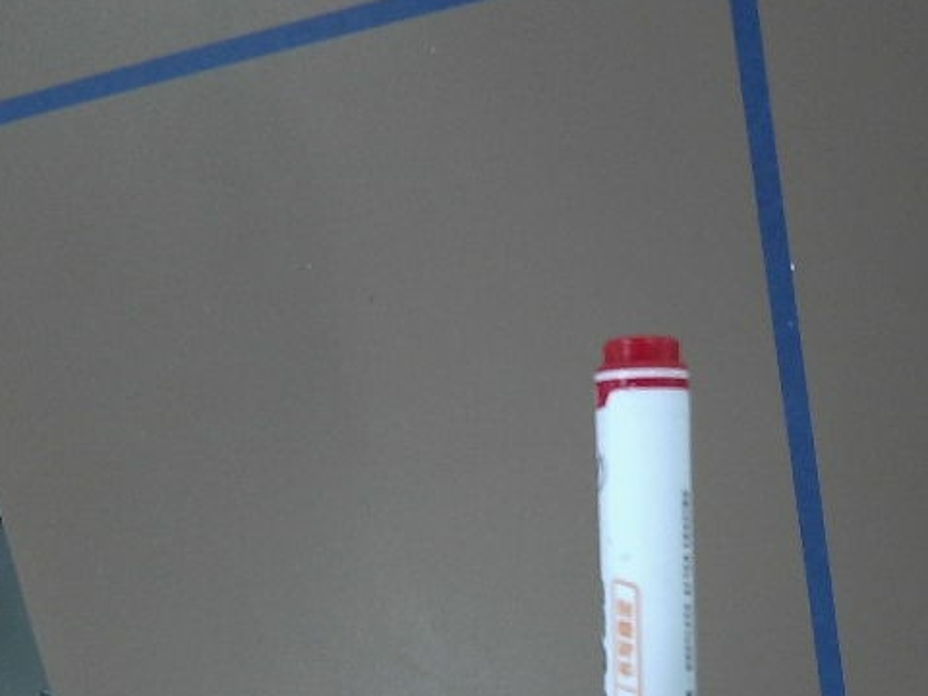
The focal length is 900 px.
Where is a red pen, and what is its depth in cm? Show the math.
Position in the image: (646, 635)
Edge pixels: (604, 630), (694, 628)
Size in pixels = √((694 - 604)² + (630 - 628)²) = 90 px
Real size ≈ 1.3 cm
Distance from the camera = focal length × real size / size in pixels = 900 × 1.3 / 90 = 13.0 cm
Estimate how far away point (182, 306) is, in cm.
40.3
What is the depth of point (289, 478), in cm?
41.0
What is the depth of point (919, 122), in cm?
32.8
